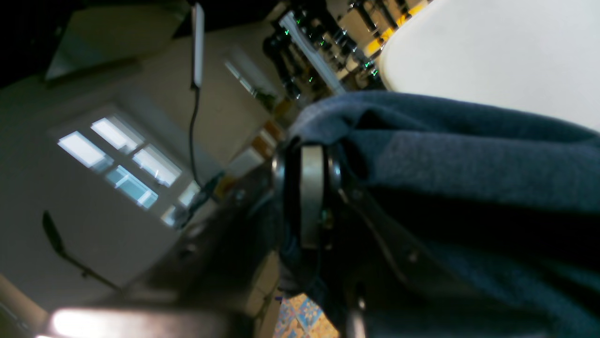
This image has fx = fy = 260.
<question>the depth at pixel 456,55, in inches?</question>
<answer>Around 17.0 in</answer>
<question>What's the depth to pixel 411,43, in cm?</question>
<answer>Around 43.2 cm</answer>
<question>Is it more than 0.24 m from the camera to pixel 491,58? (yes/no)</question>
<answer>Yes</answer>
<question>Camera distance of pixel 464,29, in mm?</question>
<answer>Around 414 mm</answer>
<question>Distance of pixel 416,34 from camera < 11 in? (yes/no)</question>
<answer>No</answer>
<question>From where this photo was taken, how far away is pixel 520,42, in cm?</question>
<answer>Around 41.4 cm</answer>
